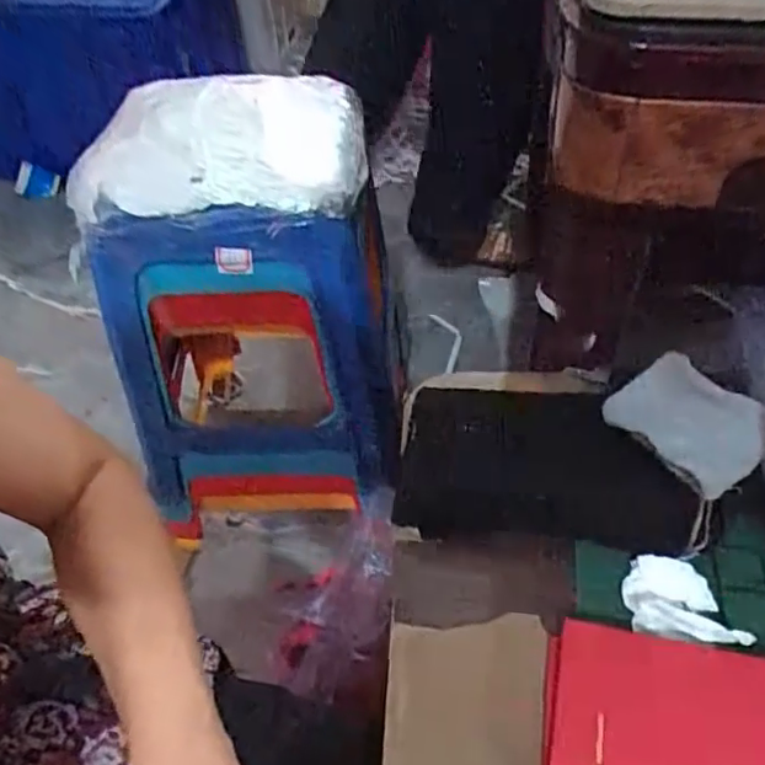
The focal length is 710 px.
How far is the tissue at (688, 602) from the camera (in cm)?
39.9
